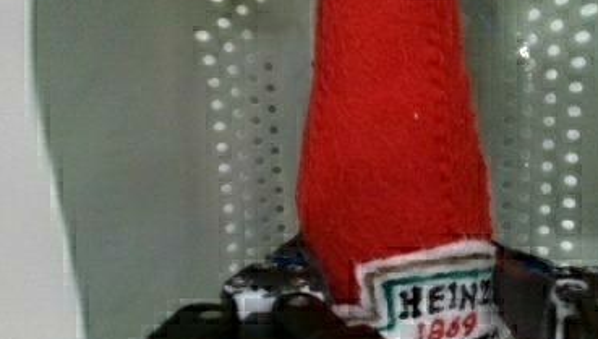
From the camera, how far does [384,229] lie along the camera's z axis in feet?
0.440

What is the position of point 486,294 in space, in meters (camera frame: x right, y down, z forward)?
(0.050, 0.034, 0.135)

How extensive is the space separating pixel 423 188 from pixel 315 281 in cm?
3.9

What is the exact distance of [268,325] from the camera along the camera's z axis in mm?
110

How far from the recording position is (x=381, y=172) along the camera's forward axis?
136 millimetres

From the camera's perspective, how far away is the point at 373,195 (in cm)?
13.6

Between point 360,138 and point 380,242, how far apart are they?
28 millimetres

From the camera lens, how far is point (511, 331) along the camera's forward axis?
5.46 inches

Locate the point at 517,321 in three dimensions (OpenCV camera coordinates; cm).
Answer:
(5.9, 4.1, 13.6)

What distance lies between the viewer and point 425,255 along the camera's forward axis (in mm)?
133

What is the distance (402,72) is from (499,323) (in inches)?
2.93

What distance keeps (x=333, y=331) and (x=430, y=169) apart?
0.061m

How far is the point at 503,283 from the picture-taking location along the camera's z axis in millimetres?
146

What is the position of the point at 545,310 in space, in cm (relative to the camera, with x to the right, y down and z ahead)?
(6.0, 3.4, 12.2)

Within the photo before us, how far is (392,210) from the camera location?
0.443 feet

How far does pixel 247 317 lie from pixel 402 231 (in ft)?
0.156

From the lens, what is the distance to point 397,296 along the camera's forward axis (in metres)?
0.130

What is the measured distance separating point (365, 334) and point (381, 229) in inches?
1.88
